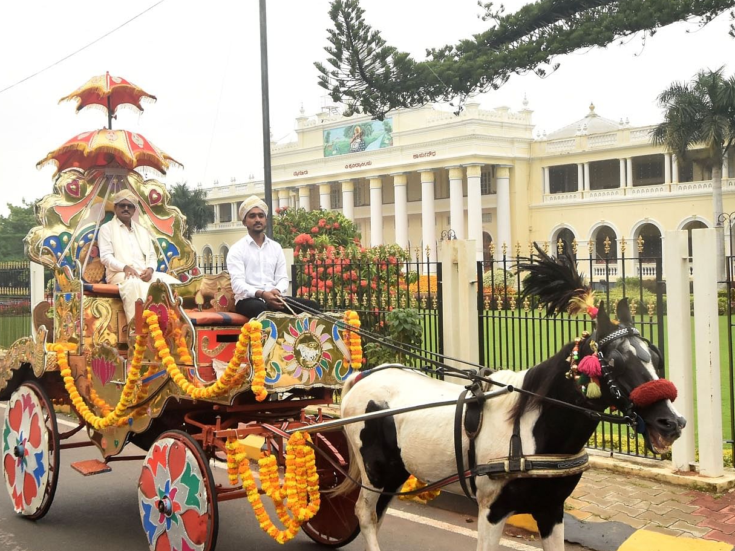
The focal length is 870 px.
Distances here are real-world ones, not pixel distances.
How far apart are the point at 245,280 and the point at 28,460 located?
2132 millimetres

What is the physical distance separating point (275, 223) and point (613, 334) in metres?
26.4

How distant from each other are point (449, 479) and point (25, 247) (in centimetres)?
347

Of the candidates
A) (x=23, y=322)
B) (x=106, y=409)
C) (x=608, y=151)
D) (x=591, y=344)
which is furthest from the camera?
(x=608, y=151)

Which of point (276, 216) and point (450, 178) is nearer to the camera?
point (276, 216)

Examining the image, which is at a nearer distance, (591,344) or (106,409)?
(591,344)

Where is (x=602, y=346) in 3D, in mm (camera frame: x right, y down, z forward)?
(947, 291, 3636)

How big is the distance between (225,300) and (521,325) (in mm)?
4062

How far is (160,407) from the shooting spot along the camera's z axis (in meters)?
5.10

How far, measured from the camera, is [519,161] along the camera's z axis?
156 ft

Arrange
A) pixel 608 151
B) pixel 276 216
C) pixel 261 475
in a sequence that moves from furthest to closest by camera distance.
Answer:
pixel 608 151
pixel 276 216
pixel 261 475

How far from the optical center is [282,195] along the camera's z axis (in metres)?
56.0

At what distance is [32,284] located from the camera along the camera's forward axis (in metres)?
14.5

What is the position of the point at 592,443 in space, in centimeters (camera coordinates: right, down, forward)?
(200, 150, 800)

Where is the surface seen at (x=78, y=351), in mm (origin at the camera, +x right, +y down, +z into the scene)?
(-1926, 505, 5682)

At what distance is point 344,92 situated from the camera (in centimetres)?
4656

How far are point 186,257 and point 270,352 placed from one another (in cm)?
201

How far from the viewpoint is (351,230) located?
28.5 metres

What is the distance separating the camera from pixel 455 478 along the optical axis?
4121mm

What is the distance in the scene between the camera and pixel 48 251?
18.7 feet

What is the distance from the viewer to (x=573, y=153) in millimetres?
46211

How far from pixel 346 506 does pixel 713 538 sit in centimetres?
227

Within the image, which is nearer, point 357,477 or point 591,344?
point 591,344
